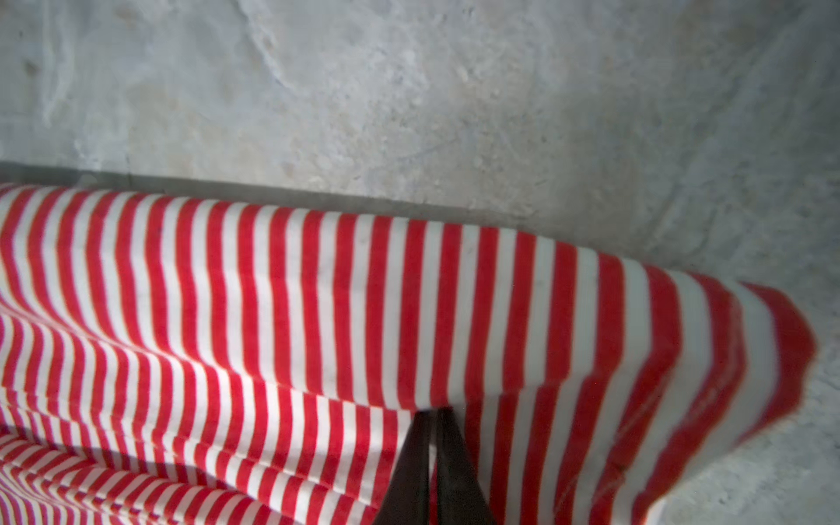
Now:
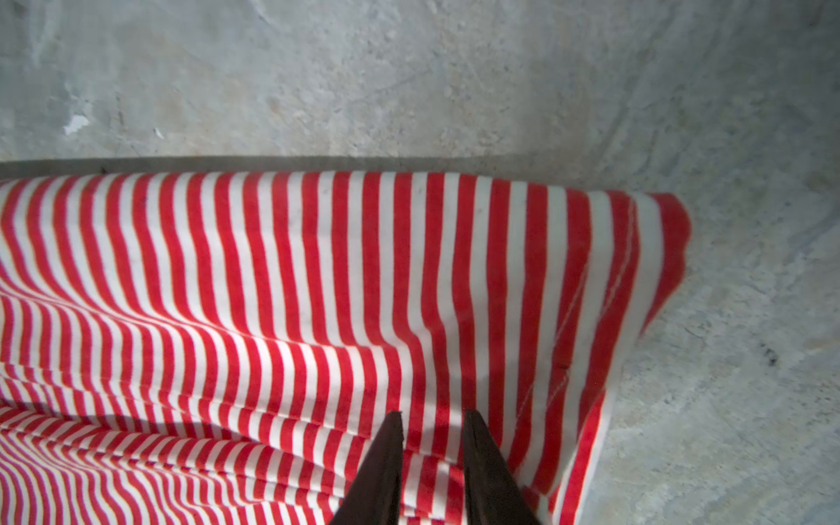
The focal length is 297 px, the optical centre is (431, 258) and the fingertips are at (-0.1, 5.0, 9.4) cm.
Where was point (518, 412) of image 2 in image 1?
[556, 502]
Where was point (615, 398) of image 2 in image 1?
[667, 500]
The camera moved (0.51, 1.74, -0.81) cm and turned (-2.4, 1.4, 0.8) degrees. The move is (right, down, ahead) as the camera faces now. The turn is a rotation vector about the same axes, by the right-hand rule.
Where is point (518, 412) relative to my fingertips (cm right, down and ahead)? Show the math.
In image 1: (556, 502)
Lens distortion: small
With the camera's turn undone = (556, 502) rotated by (2.4, -1.4, -0.8) degrees = (547, 478)
Shift in y = 478 - 412 = 66 px
Pixels from centre = 478 - 258 = 220 px
Depth = (focal length · move down - pixels from centre · move ahead) / shift = (297 · 1.74 - 220 · (-0.81)) / 66 = (516.78 - (-178.2)) / 66 = 694.98 / 66 = 10.5 cm
Right of the camera ≈ 3.1 cm
Down from the camera ≈ 5.1 cm
From the fingertips = (right, down, depth) - fingertips = (3.1, 5.1, 10.5) - (-0.1, 5.0, 9.4) = (3.2, 0.1, 1.1) cm
Between the fingers? maybe
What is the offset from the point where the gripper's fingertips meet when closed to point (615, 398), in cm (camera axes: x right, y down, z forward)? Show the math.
In image 1: (667, 500)
Lens distortion: small
With the camera's turn undone = (667, 500) rotated by (2.4, -1.4, -0.8) degrees = (651, 473)
Shift in y = 473 - 398 = 75 px
Pixels from centre = 473 - 258 = 215 px
Depth = (focal length · move down - pixels from centre · move ahead) / shift = (297 · 1.74 - 215 · (-0.81)) / 75 = (516.78 - (-174.15)) / 75 = 690.93 / 75 = 9.2 cm
Right of the camera ≈ 5.7 cm
Down from the camera ≈ 4.1 cm
From the fingertips = (right, down, depth) - fingertips = (5.7, 4.1, 9.2) - (-0.1, 5.0, 9.4) = (5.8, -0.9, -0.2) cm
Between the fingers? no
